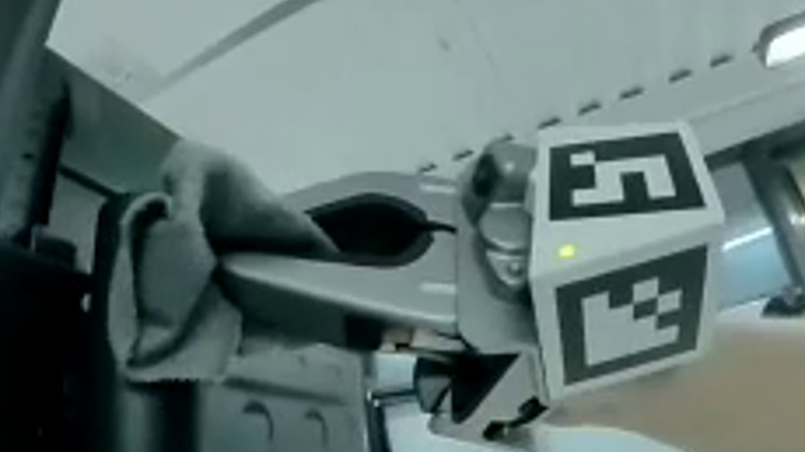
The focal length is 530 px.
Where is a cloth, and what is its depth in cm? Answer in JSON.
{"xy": [173, 324], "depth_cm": 19.7}
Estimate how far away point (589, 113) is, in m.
2.684
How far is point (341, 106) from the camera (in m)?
2.492
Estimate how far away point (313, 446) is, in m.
0.352
